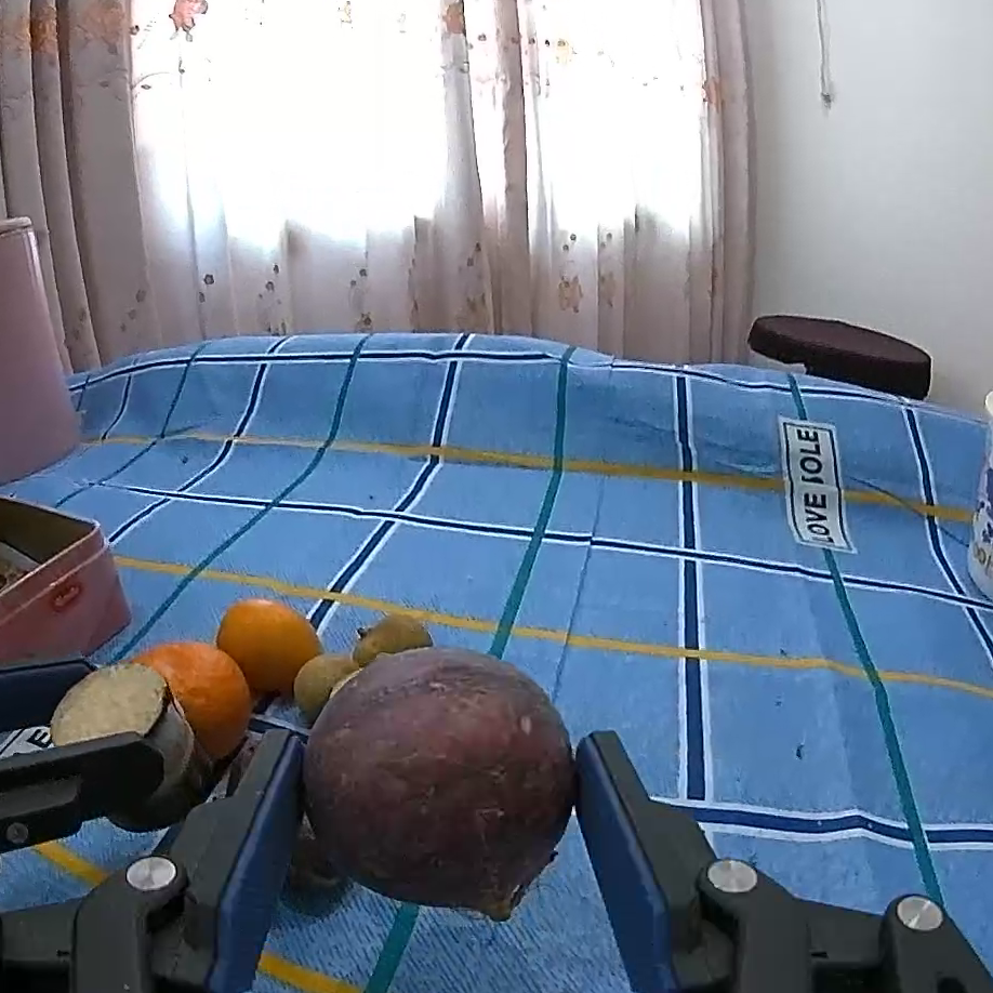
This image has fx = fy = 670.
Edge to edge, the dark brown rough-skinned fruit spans 4.6 centimeters.
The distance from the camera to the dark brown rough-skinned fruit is 9.8 centimeters.
